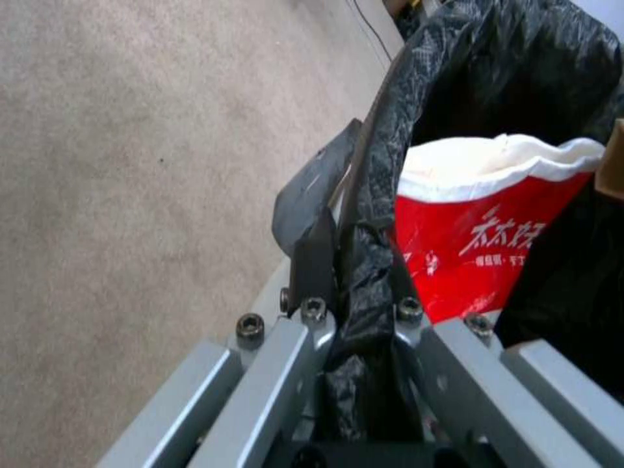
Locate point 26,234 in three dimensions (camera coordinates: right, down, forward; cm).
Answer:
(-35.6, 0.1, 38.7)

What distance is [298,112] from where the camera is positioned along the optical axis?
999 mm

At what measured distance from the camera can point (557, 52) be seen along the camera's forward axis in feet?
0.455

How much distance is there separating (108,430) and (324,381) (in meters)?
0.414

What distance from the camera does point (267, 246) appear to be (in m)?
0.685

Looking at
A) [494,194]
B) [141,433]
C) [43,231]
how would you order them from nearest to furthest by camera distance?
[141,433], [494,194], [43,231]

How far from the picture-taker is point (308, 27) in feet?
4.335

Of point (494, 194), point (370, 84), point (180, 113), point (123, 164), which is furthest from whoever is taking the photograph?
point (370, 84)

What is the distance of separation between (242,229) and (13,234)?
0.350 meters

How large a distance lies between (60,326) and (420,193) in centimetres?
44.4

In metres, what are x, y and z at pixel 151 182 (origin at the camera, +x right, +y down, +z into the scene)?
(-0.275, -0.065, 0.536)

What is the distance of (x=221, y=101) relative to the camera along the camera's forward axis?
0.742 m

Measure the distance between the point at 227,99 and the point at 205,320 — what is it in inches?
16.82

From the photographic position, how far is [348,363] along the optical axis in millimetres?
84

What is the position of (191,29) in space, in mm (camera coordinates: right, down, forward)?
(-291, -368, 752)

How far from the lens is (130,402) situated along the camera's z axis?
1.329 ft

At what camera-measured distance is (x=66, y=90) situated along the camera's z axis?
1.585 ft

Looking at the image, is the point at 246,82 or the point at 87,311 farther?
the point at 246,82

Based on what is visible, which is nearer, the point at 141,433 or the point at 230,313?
the point at 141,433

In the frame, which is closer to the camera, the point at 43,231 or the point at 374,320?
the point at 374,320

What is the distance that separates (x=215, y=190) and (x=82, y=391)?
1.124 ft

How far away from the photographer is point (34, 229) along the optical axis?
394 mm

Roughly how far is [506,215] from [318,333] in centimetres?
12.0
